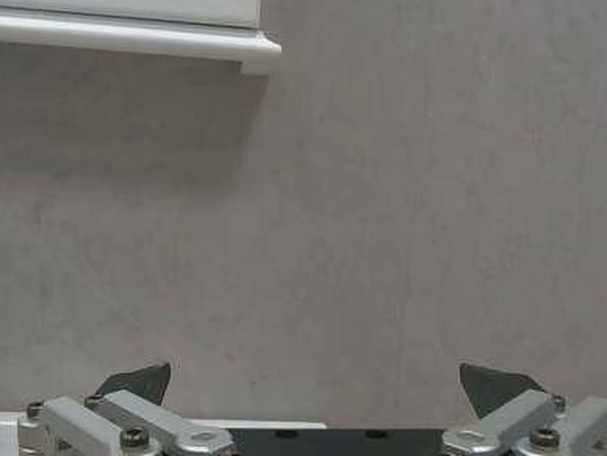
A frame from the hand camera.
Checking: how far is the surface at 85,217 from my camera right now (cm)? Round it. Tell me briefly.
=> Depth: 61 centimetres.
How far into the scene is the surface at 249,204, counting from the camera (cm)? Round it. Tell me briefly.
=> The depth is 63 centimetres.
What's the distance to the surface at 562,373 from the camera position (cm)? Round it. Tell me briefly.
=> 70 centimetres, roughly.
